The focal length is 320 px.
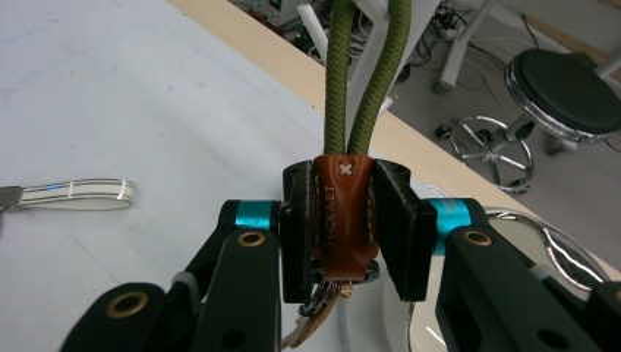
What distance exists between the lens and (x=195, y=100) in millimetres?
320

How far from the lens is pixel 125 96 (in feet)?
1.00

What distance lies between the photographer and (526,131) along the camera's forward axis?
84.7cm

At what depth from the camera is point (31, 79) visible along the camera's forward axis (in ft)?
0.96

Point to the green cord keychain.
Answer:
[372, 90]

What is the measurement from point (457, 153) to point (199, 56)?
985mm

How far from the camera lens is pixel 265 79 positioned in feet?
1.17

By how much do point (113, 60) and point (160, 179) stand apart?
0.15m

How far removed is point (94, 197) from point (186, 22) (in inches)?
9.62

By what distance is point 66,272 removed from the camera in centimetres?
22.1

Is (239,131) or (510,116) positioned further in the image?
(510,116)

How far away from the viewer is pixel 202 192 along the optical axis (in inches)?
10.71

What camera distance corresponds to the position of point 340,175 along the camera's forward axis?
0.09 meters

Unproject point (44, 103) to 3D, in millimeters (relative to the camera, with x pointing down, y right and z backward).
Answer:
(-65, -238, -284)

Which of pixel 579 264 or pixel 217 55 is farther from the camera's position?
pixel 217 55

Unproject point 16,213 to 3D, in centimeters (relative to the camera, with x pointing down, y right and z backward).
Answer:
(2.8, -21.6, -23.3)

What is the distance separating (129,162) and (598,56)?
2.33m

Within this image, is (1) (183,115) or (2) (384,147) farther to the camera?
(2) (384,147)
